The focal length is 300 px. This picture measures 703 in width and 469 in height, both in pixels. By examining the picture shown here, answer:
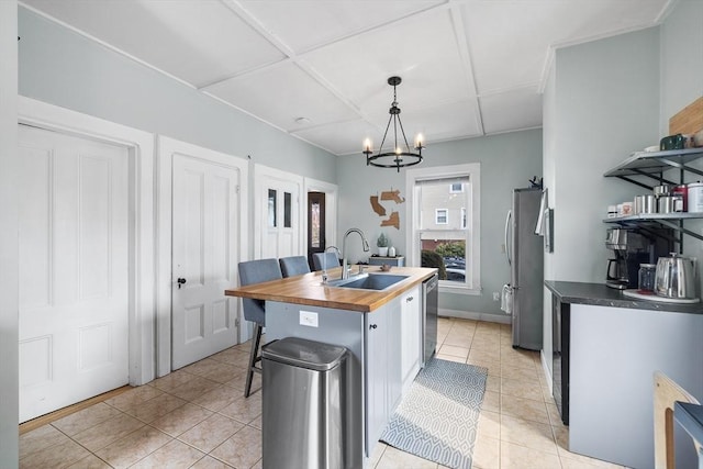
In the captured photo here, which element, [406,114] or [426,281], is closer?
[426,281]

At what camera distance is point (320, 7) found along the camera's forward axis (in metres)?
1.92

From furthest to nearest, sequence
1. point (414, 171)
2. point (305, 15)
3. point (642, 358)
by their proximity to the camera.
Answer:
point (414, 171) → point (305, 15) → point (642, 358)

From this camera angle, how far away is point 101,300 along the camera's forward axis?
2410mm

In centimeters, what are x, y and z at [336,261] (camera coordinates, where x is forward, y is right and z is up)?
(377, -18, -34)

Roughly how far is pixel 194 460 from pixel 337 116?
3476 millimetres

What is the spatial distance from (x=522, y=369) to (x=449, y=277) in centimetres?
205

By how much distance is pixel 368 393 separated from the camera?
1.67m

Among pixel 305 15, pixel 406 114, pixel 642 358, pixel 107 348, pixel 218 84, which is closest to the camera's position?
pixel 642 358

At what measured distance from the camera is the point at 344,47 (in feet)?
7.62

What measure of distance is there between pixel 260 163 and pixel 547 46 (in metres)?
3.09

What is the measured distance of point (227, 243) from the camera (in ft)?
11.1

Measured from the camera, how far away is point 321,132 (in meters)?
4.30

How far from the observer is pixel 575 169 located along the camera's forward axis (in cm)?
229

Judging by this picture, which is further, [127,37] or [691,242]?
[127,37]

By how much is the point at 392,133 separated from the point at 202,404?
391cm

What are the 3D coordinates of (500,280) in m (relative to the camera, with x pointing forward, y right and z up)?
(4.32, 2.12, -0.66)

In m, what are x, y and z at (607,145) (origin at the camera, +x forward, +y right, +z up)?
(2.21, 1.87, 0.65)

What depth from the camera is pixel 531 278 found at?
3303mm

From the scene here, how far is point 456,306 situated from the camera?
4.62 m

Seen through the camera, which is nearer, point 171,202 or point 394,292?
point 394,292

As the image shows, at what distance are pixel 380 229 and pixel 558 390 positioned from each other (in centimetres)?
340

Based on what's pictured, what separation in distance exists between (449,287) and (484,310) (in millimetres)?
580
